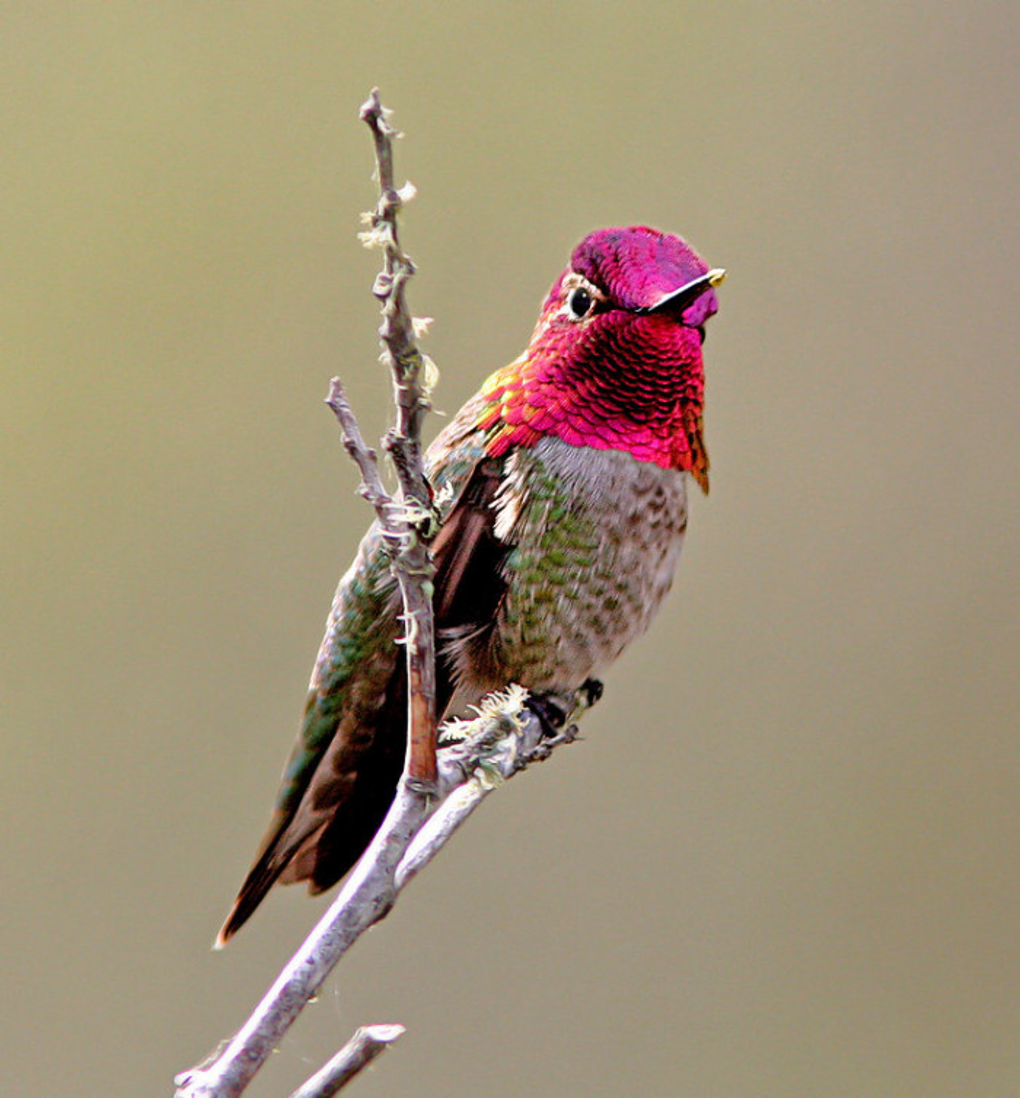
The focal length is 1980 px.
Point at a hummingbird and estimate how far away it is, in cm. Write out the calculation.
Position in the image: (515, 540)
Edge pixels: (223, 942), (701, 261)
Apparent size = sqrt((701 - 223)^2 + (942 - 261)^2) = 832 px
True size ≈ 9.5 cm
Depth = focal length * true size / apparent size = 1980 * 9.5 / 832 = 22.6 cm
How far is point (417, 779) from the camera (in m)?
0.180
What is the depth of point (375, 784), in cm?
23.3
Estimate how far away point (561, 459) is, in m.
0.225
